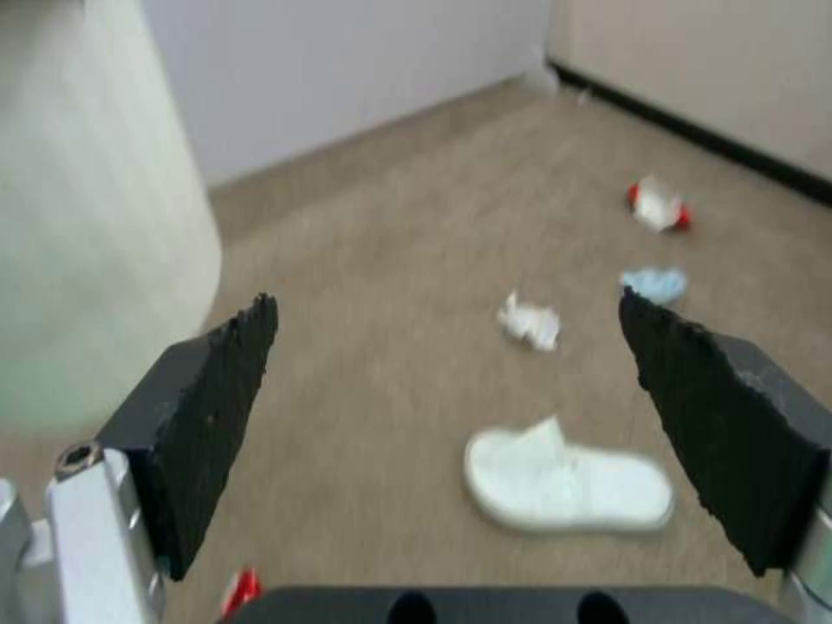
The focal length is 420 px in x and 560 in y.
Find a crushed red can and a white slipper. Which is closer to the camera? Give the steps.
Crushed red can: at (657, 204), depth ≈ 101.3 cm
White slipper: at (536, 482), depth ≈ 52.9 cm
Depths: 52.9 < 101.3
Closer: white slipper
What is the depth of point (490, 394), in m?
0.648
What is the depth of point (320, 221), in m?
0.884
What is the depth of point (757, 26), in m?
1.185
